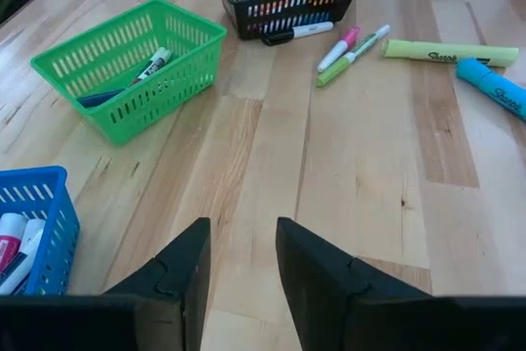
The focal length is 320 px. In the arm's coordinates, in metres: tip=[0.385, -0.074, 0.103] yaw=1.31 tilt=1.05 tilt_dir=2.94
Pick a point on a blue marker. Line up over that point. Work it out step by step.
Blue marker: pixel (501, 89)
Where the gripper would land: (252, 324)
Error right in the image ≈ 0.234 m
Error up in the image ≈ 0.182 m
Image right, in the arm's axes = (cos(yaw), sin(yaw)) = (cos(1.31), sin(1.31)) = (0.258, 0.966)
Image up, in the arm's axes = (-sin(yaw), cos(yaw)) = (-0.966, 0.258)
Move = error right × image right + error up × image up = 0.234 × (0.258, 0.966) + 0.182 × (-0.966, 0.258) = (-0.115, 0.273) m
Target = tip + move = (0.385, -0.074) + (-0.115, 0.273) = (0.270, 0.199) m
Distance to move = √((-0.115)² + 0.273²) = 0.296 m
Lined up already (within 0.02 m)? 0.296 ≥ 0.02, so no
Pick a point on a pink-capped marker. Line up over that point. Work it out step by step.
Pink-capped marker: pixel (347, 42)
Where the gripper would land: (252, 324)
Error right in the image ≈ 0.123 m
Error up in the image ≈ 0.275 m
Image right, in the arm's axes = (cos(yaw), sin(yaw)) = (cos(1.31), sin(1.31)) = (0.258, 0.966)
Image up, in the arm's axes = (-sin(yaw), cos(yaw)) = (-0.966, 0.258)
Move = error right × image right + error up × image up = 0.123 × (0.258, 0.966) + 0.275 × (-0.966, 0.258) = (-0.234, 0.190) m
Target = tip + move = (0.385, -0.074) + (-0.234, 0.190) = (0.151, 0.116) m
Distance to move = √((-0.234)² + 0.190²) = 0.301 m
Lined up already (within 0.02 m)? 0.301 ≥ 0.02, so no
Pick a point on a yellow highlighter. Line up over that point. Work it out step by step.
Yellow highlighter: pixel (494, 57)
Where the gripper would land: (252, 324)
Error right in the image ≈ 0.253 m
Error up in the image ≈ 0.230 m
Image right, in the arm's axes = (cos(yaw), sin(yaw)) = (cos(1.31), sin(1.31)) = (0.258, 0.966)
Image up, in the arm's axes = (-sin(yaw), cos(yaw)) = (-0.966, 0.258)
Move = error right × image right + error up × image up = 0.253 × (0.258, 0.966) + 0.230 × (-0.966, 0.258) = (-0.157, 0.304) m
Target = tip + move = (0.385, -0.074) + (-0.157, 0.304) = (0.228, 0.230) m
Distance to move = √((-0.157)² + 0.304²) = 0.342 m
Lined up already (within 0.02 m)? 0.342 ≥ 0.02, so no
